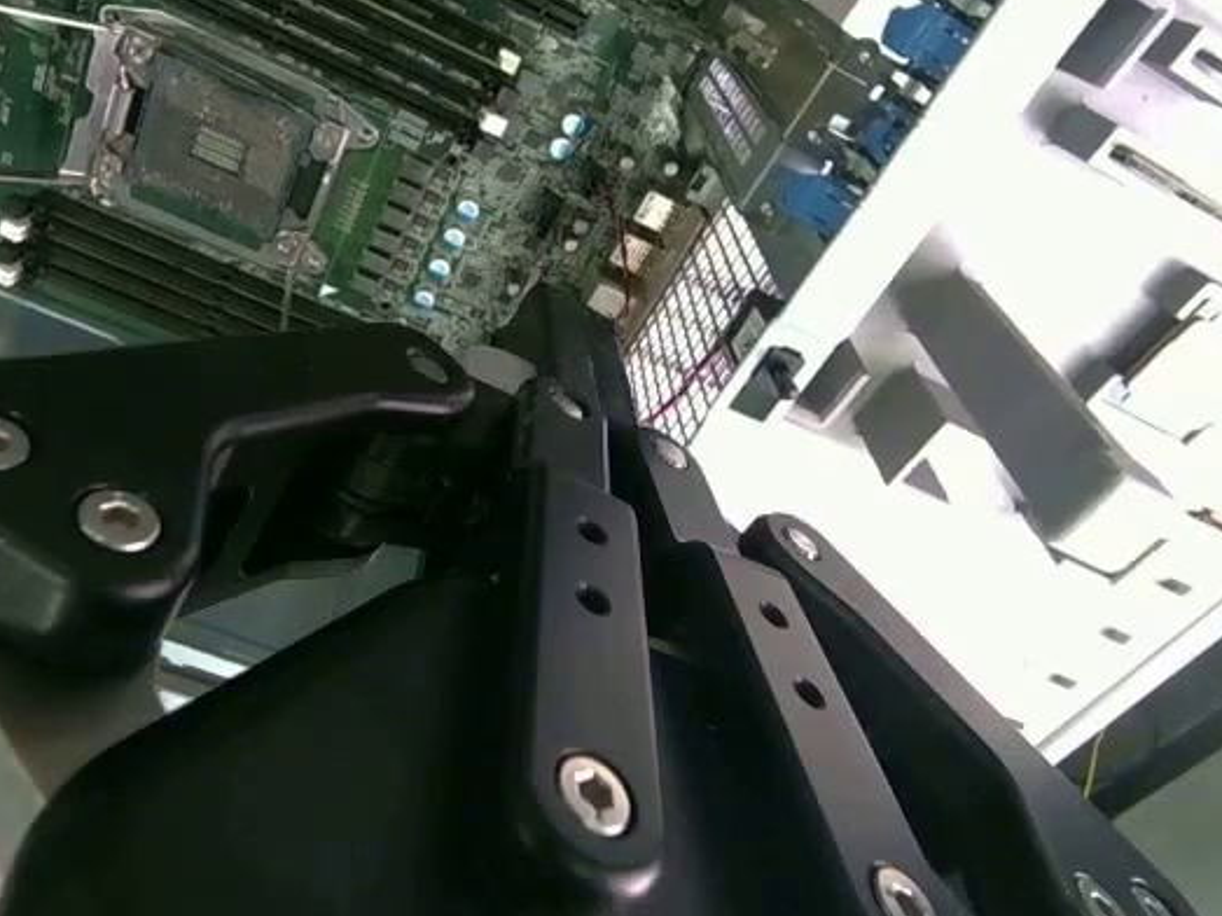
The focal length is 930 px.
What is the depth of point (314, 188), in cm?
34.7
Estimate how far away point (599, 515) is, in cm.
9.6
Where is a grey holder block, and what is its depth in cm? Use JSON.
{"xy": [1094, 503], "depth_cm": 25.7}
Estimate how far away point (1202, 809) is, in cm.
170.7
